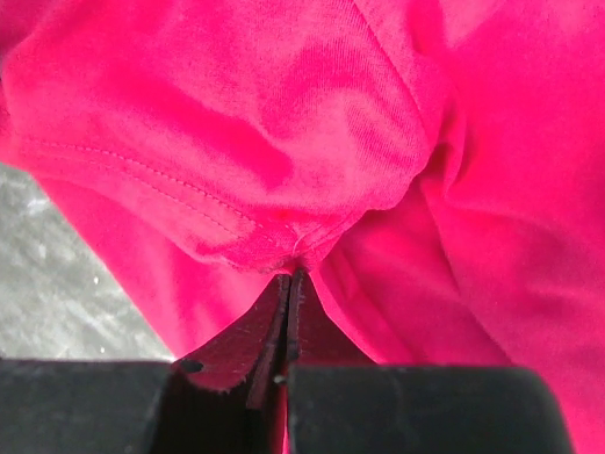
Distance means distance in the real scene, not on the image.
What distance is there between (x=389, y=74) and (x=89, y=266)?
0.175m

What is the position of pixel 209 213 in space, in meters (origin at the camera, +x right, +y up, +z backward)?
(-0.030, 0.004, -0.147)

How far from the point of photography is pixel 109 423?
0.032 m

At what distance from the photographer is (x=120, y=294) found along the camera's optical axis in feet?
0.739

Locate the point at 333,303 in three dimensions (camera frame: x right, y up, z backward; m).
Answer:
(0.011, -0.026, -0.156)

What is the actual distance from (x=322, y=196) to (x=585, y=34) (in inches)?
3.19

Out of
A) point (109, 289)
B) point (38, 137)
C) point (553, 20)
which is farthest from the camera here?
point (109, 289)

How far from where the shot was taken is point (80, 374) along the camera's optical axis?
0.111ft

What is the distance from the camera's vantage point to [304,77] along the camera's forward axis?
5.11 inches

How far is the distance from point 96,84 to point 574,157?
0.148 meters

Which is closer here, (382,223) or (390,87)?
(390,87)

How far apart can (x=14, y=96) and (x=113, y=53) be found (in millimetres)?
39

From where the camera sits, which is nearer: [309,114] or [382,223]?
[309,114]

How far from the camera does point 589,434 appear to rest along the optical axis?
0.151 m

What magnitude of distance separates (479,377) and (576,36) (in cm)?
11.9

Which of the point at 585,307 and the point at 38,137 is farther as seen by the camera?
the point at 38,137

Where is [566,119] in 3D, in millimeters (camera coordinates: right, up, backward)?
(73, 30, -124)

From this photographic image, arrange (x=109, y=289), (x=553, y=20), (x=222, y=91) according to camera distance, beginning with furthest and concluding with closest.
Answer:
(x=109, y=289)
(x=222, y=91)
(x=553, y=20)

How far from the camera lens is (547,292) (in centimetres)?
13.7

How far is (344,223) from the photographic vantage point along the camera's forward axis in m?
0.139

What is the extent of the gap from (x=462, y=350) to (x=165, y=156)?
0.120 m

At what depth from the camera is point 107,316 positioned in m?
0.235

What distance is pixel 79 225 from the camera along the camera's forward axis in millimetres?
205
